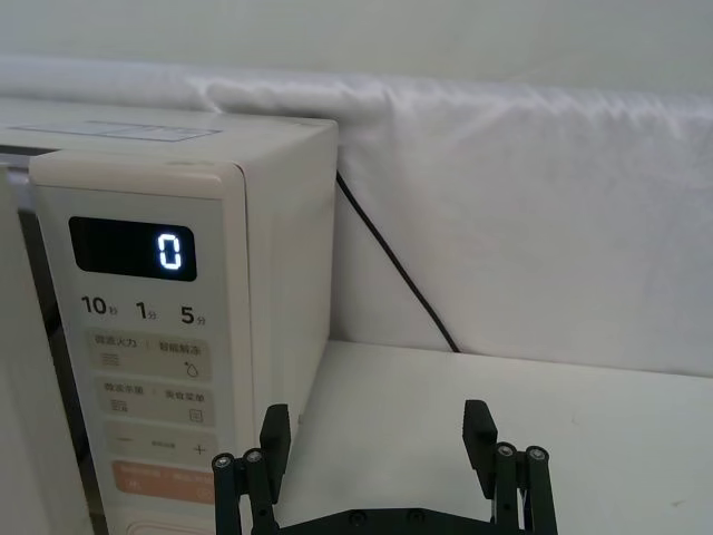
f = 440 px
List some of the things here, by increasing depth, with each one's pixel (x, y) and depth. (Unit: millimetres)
1. white microwave oven: [188, 254]; 177 mm
2. white cloth: [574, 226]; 448 mm
3. white cloth: [666, 46]; 473 mm

